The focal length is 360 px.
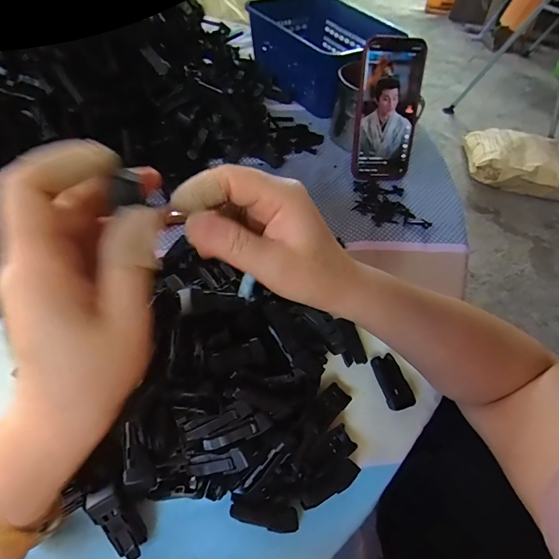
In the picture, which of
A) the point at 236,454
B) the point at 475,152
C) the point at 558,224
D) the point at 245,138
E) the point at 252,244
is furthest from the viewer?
the point at 475,152

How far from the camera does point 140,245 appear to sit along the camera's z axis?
164 mm

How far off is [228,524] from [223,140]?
1.347 ft

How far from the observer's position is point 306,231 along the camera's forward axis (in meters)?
0.198

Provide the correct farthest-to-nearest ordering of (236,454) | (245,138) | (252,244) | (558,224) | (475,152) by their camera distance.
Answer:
(475,152)
(558,224)
(245,138)
(236,454)
(252,244)

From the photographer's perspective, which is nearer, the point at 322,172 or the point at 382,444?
the point at 382,444

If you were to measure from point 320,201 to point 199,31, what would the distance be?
14.09 inches

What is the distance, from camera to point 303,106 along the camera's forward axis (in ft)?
1.968

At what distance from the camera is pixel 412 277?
393 mm

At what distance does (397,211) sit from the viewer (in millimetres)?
452

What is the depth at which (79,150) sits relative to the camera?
148 mm

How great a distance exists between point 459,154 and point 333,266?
2.398 meters

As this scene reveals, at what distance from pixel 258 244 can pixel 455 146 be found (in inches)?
97.58

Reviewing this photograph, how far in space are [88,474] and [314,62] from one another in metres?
0.576

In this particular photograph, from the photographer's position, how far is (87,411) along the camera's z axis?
0.155 metres

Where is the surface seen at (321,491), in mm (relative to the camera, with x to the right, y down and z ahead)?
(29, 148, 253)

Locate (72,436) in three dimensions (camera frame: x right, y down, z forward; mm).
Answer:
(-87, 66, 153)

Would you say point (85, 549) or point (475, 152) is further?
point (475, 152)

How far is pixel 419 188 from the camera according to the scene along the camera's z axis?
1.560ft

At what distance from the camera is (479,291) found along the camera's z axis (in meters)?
1.439

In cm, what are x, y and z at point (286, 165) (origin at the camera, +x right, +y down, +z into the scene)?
(1.0, -15.7, 49.7)

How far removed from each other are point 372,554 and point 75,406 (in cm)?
35.6

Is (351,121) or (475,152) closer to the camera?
(351,121)
